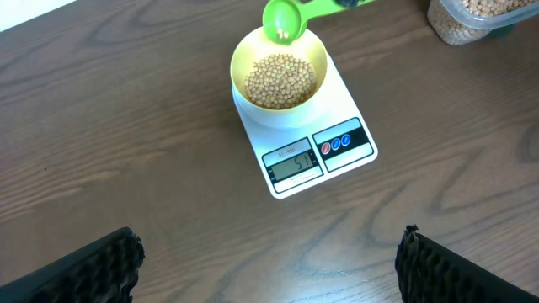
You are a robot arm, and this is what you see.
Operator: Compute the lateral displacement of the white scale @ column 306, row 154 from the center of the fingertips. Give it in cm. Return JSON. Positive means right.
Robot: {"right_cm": 4.6}
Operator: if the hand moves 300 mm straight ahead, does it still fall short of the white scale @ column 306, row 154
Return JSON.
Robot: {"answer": false}
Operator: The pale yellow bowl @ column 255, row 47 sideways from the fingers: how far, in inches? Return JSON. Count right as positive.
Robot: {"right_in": -0.8}
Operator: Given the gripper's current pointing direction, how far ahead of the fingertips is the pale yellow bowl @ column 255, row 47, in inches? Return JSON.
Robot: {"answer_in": 12.4}
